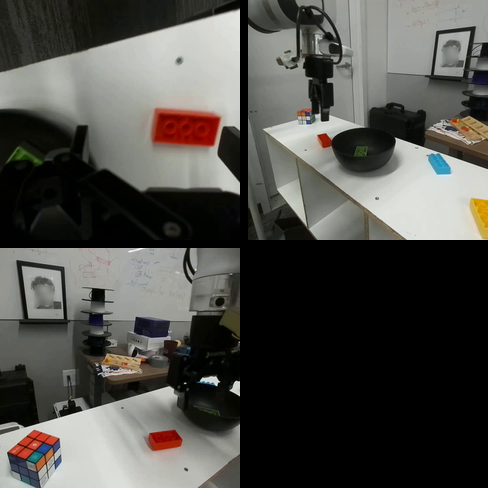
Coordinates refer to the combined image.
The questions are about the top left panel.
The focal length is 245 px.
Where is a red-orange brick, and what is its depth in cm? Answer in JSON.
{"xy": [185, 128], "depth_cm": 25.9}
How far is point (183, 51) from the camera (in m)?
0.251
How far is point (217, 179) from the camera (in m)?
0.294
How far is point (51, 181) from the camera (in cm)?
11.2
